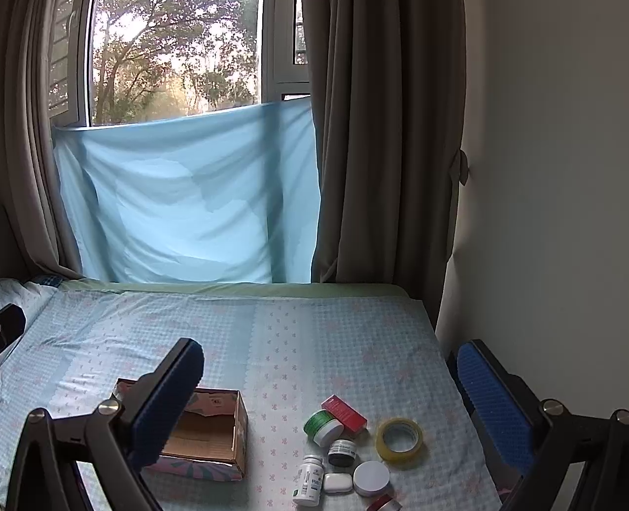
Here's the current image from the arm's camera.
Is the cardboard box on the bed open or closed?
The cardboard box is open at the top.

What's the range from the camera to the surface at (205, 152)?
1.072 m.

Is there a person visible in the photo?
No, there is not.

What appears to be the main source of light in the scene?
Daylight from the window

I'd like the distance from the camera to the small containers at (353, 457).
0.490 m.

